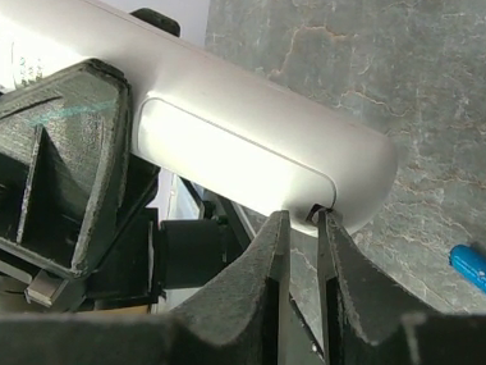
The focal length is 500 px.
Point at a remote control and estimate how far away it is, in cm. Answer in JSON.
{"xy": [157, 96], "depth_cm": 13.5}
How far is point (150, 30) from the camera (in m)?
0.139
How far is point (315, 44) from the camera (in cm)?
33.6
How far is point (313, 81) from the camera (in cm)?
33.6
